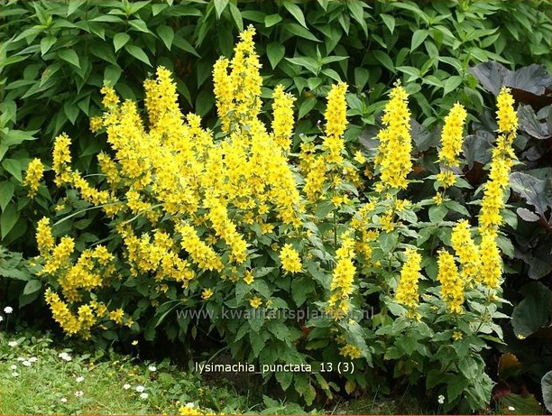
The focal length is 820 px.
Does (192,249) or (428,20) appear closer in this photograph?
(192,249)

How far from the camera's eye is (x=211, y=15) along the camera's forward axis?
510 cm

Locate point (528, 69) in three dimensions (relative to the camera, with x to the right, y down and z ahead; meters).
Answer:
(1.63, -0.89, 5.32)

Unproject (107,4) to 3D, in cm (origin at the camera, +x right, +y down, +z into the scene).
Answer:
(-104, -126, 507)

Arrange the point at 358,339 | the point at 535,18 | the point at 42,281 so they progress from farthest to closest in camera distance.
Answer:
1. the point at 535,18
2. the point at 42,281
3. the point at 358,339

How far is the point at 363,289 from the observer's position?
4454mm

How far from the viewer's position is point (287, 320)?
4.22 metres

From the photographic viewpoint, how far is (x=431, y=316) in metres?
4.01

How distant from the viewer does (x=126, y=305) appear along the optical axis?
4.74m

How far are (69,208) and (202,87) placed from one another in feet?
3.99

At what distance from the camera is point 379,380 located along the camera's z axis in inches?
171

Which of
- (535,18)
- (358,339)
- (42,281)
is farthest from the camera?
(535,18)

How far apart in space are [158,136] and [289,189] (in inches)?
42.4

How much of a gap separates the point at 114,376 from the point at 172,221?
0.88 meters

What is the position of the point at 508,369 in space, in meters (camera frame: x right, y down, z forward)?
(1.23, 0.85, 4.34)

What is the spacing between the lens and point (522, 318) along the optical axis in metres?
4.45

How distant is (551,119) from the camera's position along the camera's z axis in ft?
16.5

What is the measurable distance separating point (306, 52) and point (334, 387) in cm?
222

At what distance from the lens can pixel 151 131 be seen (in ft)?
15.4

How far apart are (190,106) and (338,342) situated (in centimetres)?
213

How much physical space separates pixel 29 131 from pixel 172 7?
120cm

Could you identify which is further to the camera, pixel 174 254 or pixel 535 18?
pixel 535 18

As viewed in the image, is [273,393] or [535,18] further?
[535,18]
